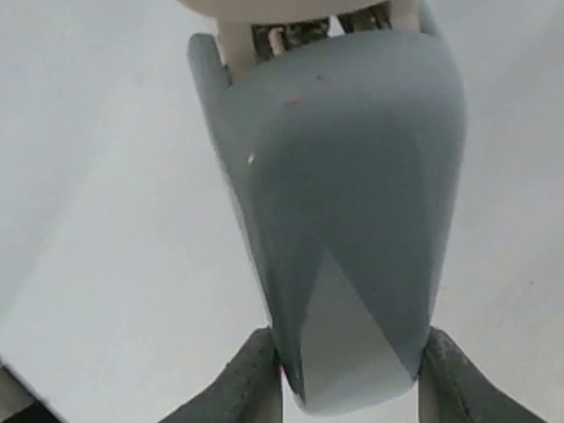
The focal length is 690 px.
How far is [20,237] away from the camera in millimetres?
265

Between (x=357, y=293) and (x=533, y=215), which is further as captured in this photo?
(x=533, y=215)

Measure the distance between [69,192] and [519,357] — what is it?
16.3 centimetres

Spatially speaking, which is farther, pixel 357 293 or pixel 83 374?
pixel 83 374

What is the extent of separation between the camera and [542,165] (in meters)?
0.189

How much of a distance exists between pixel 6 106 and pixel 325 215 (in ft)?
0.646

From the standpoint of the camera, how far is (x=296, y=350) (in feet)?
0.378

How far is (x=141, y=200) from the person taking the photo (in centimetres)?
24.2

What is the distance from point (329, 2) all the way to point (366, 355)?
6.3 centimetres

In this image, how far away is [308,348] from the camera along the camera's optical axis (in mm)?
113

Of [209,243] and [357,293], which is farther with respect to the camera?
[209,243]

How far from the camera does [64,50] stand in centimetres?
24.4

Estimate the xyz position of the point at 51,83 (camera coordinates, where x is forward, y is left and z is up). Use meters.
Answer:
(0.248, 0.078, 0.043)

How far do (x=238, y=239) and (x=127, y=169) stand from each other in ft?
0.151

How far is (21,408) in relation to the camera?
27.9cm

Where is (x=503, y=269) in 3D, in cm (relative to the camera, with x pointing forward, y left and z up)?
(19.8, -6.6, -1.7)

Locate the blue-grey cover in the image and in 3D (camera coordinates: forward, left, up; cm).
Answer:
(341, 190), at (9.1, -0.8, 0.3)

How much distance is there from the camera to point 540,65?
0.185 meters
